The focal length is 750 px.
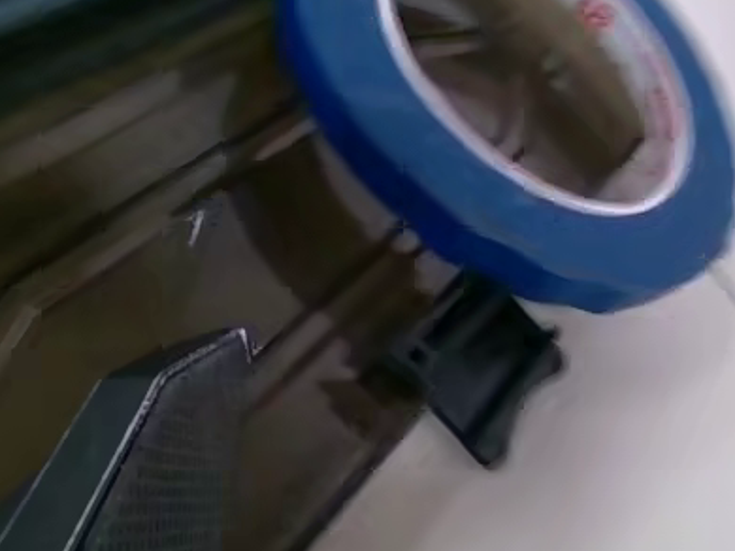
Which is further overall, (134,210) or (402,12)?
(402,12)

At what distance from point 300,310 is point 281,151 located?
3.8cm

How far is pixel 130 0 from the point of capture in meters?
0.146

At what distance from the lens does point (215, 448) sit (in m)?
0.087

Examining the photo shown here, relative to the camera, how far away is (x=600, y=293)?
0.468ft

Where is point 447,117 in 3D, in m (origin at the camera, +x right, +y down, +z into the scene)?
(0.015, -0.030, 0.142)

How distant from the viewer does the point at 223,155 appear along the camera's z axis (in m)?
0.150

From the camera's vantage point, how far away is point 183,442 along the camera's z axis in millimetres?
77

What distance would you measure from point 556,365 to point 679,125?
0.071 metres

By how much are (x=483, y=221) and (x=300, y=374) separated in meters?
0.042

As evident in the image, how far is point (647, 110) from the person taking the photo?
0.195 m

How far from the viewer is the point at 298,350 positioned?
13.4 centimetres

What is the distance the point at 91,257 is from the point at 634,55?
14.8 cm

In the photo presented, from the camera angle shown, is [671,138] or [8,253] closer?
[8,253]

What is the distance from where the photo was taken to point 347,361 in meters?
0.138

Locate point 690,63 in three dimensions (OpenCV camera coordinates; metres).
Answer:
(0.087, -0.057, 0.200)

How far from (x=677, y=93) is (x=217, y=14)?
0.377 feet

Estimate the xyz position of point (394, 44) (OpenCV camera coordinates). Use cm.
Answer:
(0.5, -4.4, 14.6)

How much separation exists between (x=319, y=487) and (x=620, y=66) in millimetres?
142

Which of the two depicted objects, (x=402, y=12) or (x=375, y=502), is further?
(x=402, y=12)

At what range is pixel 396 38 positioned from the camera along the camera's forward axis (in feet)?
0.484
